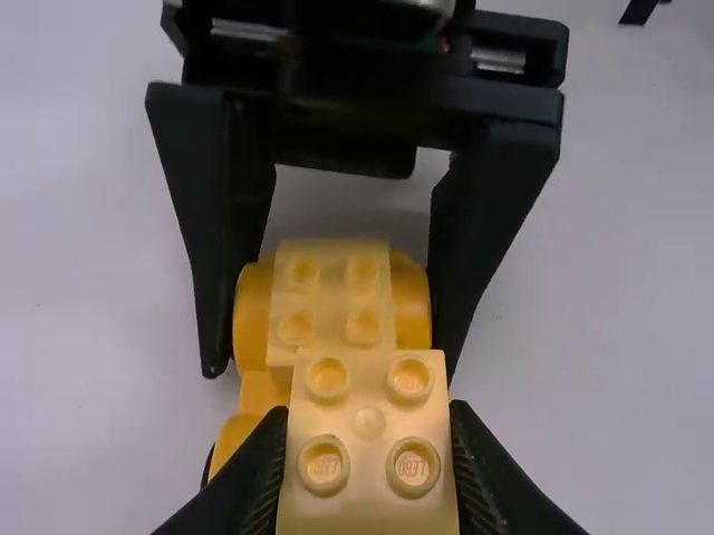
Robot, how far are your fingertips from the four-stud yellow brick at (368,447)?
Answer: 0.014 metres
